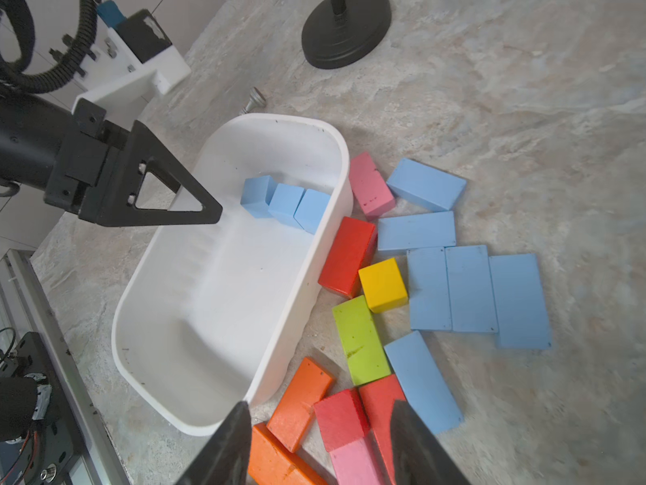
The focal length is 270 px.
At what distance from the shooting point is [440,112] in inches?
11.10

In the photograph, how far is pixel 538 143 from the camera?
0.237m

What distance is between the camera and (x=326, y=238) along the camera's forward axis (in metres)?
0.214

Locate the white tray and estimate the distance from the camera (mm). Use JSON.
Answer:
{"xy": [217, 319], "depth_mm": 283}

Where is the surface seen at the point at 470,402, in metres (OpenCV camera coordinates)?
(0.104, 0.106, 0.188)

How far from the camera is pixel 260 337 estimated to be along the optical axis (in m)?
0.259

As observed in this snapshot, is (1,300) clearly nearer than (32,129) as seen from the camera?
No

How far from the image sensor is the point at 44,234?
0.519 meters

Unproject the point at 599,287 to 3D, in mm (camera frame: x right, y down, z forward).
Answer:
(190, 29, 188)

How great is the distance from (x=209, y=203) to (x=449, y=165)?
0.214 meters

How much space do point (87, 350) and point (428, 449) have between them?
1.420ft

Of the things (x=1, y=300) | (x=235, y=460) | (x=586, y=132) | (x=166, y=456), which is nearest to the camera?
(x=235, y=460)

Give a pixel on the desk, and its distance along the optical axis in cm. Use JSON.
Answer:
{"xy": [532, 126], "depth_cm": 24.4}

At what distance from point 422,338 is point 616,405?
4.52 inches

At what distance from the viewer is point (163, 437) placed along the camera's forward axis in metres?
0.259

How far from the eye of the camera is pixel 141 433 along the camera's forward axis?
26.9cm

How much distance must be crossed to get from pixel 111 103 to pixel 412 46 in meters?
0.309

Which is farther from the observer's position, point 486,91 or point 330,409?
point 486,91

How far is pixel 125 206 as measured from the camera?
0.577 feet
